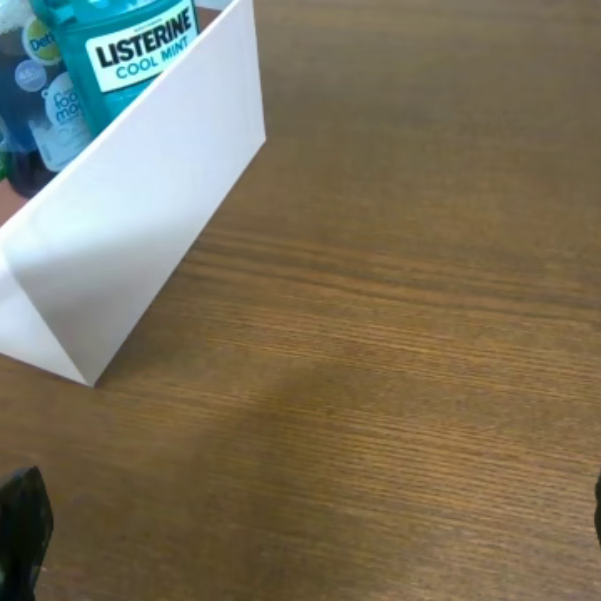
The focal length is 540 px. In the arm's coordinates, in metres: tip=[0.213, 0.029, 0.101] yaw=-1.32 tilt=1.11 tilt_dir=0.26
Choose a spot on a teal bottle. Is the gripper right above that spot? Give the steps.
Teal bottle: pixel (122, 39)
Spot straight below the gripper: below the picture
Offset right in the picture ≈ -0.083 m
Offset up in the picture ≈ 0.202 m
Picture right, in the arm's axes = (cos(yaw), sin(yaw)) = (cos(-1.32), sin(-1.32)) = (0.248, -0.969)
Picture up, in the arm's axes = (-sin(yaw), cos(yaw)) = (0.969, 0.248)
Move = offset right × picture right + offset up × picture up = -0.083 × (0.248, -0.969) + 0.202 × (0.969, 0.248) = (0.175, 0.131) m
New position = tip + move = (0.213, 0.029) + (0.175, 0.131) = (0.388, 0.160) m
Length of the move = √(0.175² + 0.131²) = 0.219 m
Lined up (within 0.02 m)? 0.219 ≥ 0.02, so no
